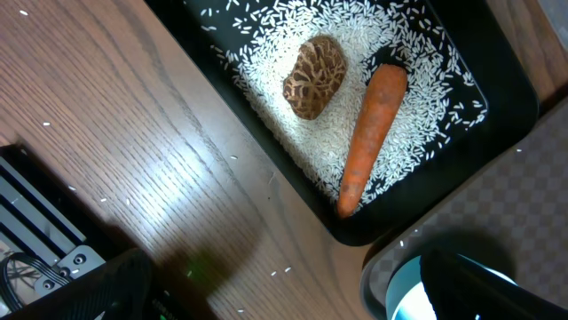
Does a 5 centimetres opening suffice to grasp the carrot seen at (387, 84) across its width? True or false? True.
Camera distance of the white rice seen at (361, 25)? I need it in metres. About 0.236 metres.
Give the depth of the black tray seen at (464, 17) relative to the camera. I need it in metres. About 0.218 metres.
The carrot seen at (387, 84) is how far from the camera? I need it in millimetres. About 221 millimetres.
